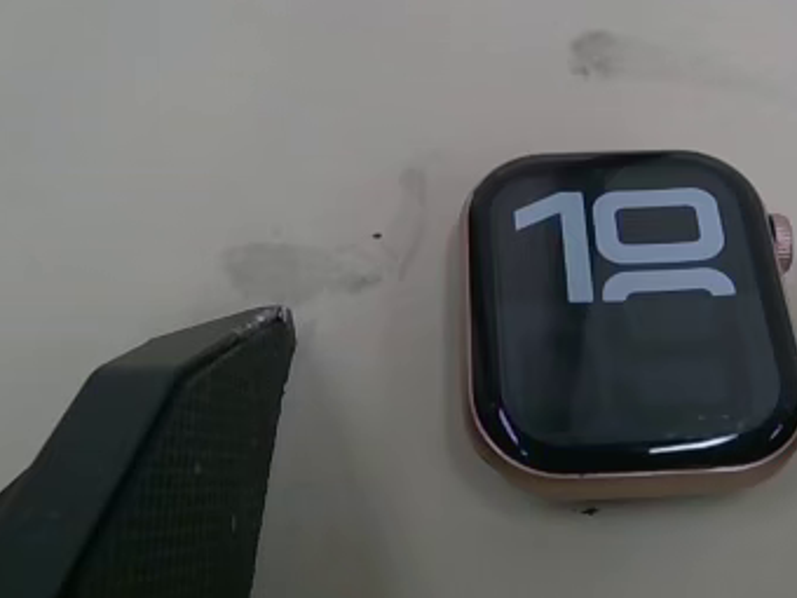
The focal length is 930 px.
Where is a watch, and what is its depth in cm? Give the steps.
Location: (634, 348)
Opposite edges: (470, 331), (788, 319)
Apparent size = sqrt((788 - 470)**2 + (331 - 319)**2) = 318 px
Physical size ~ 3.3 cm
Distance = focal length * physical size / apparent size = 930 * 3.3 / 318 = 9.7 cm
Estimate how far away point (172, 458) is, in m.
0.069
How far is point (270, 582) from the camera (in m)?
0.091
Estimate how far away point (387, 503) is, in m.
0.095
